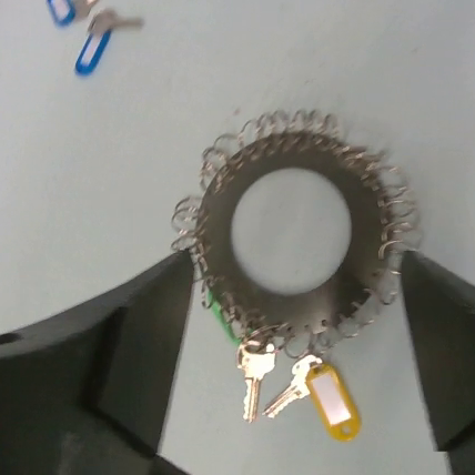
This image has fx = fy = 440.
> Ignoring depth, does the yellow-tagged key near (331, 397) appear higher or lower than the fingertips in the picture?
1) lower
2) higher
1)
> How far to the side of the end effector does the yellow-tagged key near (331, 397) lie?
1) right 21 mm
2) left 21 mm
1)
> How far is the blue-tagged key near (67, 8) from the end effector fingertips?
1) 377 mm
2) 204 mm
1)
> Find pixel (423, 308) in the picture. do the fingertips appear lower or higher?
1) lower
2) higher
2)
